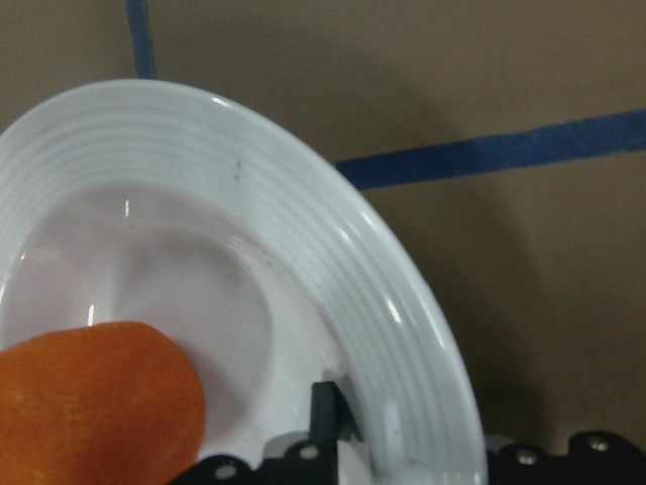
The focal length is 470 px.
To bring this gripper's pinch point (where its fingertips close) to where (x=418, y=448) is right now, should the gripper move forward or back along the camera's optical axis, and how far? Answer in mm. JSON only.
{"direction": "back", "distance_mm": 45}

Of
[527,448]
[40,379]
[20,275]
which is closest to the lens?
[527,448]

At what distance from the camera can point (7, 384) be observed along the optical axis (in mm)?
130

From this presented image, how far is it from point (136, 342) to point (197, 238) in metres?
0.04

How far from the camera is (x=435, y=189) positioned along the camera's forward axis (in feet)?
0.46

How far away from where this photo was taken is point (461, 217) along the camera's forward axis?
0.14 metres

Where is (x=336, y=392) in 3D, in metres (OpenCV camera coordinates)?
(0.004, 0.048, 0.149)

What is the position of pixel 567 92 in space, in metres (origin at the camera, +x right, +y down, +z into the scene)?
(0.064, -0.039, 0.123)

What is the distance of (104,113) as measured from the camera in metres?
0.15

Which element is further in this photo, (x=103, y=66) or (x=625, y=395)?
(x=103, y=66)

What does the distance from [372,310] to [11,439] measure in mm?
101

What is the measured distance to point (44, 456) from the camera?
0.403ft

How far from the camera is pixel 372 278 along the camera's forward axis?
118mm

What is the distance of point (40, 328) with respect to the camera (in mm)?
195

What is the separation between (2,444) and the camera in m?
0.12

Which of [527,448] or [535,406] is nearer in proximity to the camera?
[527,448]

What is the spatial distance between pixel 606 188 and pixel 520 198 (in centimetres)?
2.1

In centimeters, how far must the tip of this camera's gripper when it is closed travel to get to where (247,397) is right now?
4.3

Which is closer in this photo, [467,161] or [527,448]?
[527,448]

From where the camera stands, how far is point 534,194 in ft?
0.42

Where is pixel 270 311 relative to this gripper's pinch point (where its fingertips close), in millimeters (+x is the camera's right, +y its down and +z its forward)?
(-31, -34, 1)

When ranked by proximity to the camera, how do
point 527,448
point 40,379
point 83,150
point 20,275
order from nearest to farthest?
point 527,448, point 40,379, point 83,150, point 20,275

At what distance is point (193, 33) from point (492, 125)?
10.9 centimetres

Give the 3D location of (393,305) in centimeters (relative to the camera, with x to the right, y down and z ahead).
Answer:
(1.7, 1.6, 11.7)

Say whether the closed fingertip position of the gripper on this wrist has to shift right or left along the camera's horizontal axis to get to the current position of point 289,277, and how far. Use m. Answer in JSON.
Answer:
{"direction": "left", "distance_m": 0.023}

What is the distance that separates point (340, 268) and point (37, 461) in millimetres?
94

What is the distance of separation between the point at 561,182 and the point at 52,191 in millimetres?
166
